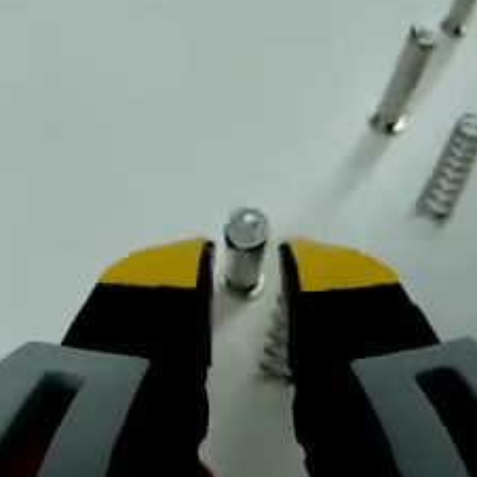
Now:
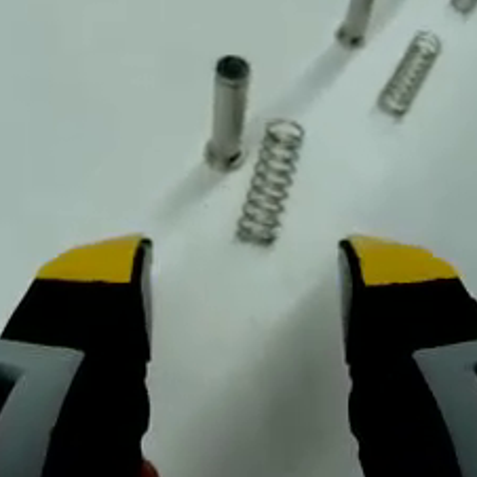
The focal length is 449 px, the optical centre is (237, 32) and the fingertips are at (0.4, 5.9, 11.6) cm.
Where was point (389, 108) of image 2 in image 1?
[433, 211]
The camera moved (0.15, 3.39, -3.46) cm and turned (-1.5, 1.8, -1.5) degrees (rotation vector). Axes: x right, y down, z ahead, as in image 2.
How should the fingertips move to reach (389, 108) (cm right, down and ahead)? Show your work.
Same point in image 1: (433, 211)
Lens distortion: too large to triangulate
Estimated depth ~ 20.2 cm
Right of the camera ~ 7.2 cm
Down from the camera ~ 3.6 cm
Offset = (right, down, depth) - fingertips = (7.2, 3.6, 20.2) - (0.4, 5.9, 11.6) = (6.8, -2.3, 8.6) cm
Would the fingertips close on that exact spot? no
